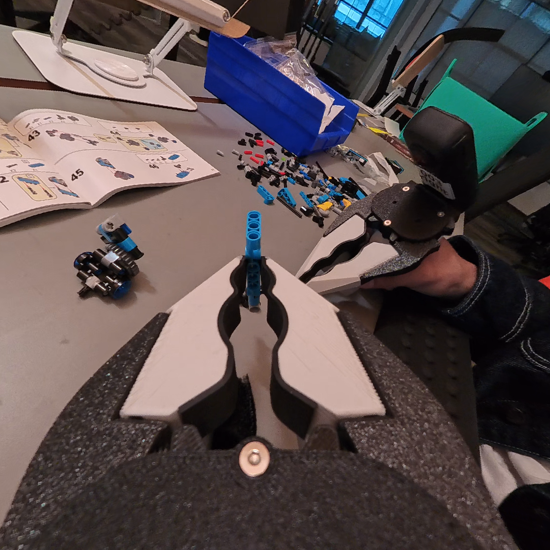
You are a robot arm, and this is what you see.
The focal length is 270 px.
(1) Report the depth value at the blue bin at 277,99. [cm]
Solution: Maybe 51.2 centimetres.
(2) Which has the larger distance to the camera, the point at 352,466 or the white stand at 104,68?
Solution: The white stand at 104,68, I'd say.
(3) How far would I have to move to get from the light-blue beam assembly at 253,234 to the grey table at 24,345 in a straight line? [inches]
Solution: Approximately 5.8 inches.
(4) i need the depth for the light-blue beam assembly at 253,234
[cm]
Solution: The light-blue beam assembly at 253,234 sits about 13.5 centimetres away.
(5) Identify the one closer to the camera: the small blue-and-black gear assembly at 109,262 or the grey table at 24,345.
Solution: The grey table is nearer the lens.
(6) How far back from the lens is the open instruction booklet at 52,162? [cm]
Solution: I'd estimate 24.0 centimetres.
